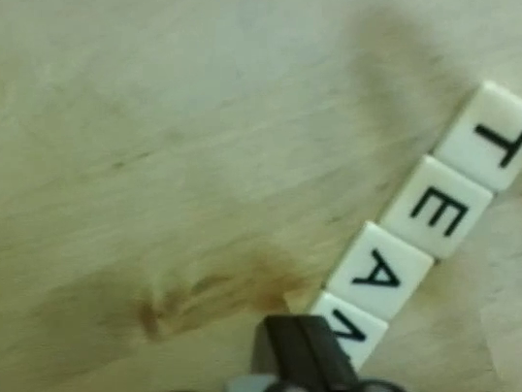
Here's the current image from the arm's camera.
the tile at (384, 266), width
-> 19 mm
